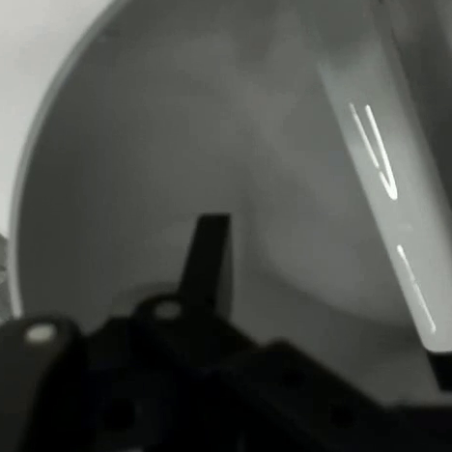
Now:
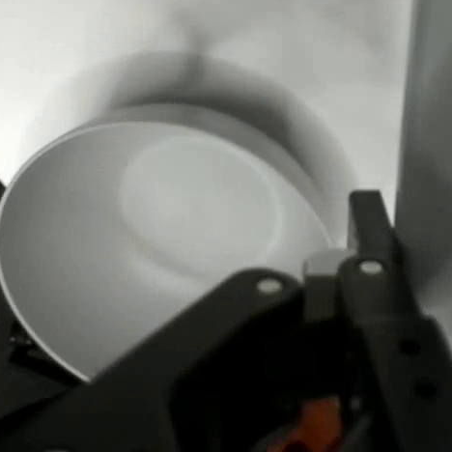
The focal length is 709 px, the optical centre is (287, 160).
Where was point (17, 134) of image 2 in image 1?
hidden
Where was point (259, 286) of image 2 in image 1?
on the gripper
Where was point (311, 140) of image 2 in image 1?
out of view
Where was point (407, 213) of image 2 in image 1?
moved
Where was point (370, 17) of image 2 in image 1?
out of view
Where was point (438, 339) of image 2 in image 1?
on the gripper
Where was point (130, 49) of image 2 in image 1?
out of view
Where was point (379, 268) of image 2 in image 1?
on the gripper
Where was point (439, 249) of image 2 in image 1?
moved
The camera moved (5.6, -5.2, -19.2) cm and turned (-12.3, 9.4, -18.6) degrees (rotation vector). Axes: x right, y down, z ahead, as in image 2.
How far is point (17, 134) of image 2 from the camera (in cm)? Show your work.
Same point in image 1: hidden, so can't triangulate
Depth by eye ~ 38.8 cm
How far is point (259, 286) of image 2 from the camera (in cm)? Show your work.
Same point in image 1: it moves with the camera, so can't triangulate
Depth by eye ~ 12.0 cm
